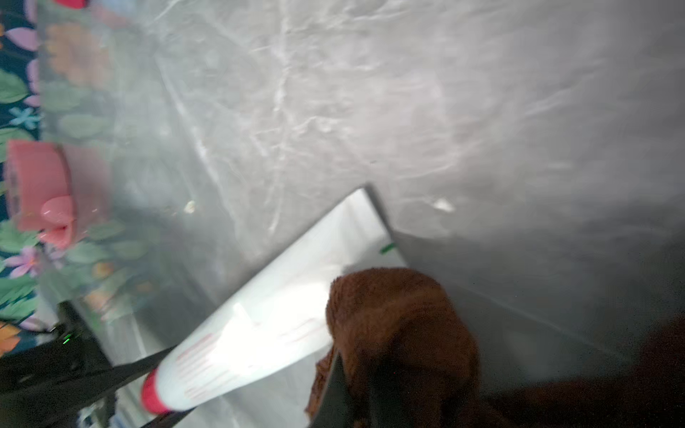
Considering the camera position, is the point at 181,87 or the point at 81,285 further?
the point at 81,285

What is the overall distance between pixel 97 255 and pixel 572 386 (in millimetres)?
429

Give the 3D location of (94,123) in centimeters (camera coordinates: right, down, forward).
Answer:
(-28.7, -8.9, 26.8)

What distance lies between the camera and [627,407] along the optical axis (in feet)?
0.22

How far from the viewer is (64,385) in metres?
0.13

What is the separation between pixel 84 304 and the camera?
330 mm

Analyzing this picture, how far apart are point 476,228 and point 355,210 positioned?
0.05 metres

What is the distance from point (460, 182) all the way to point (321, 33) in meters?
0.09

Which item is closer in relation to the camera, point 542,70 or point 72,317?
point 542,70

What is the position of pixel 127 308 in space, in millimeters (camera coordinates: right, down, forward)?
(-233, 97, 250)

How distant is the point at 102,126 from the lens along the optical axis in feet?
0.84

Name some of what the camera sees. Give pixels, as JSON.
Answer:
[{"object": "brown cloth", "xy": [400, 326]}]

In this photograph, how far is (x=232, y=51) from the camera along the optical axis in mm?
142

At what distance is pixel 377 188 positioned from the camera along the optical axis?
0.328 feet

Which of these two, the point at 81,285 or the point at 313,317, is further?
the point at 81,285

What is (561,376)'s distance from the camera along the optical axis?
0.07 metres

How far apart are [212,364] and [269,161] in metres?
0.10

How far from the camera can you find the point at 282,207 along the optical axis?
0.420 feet
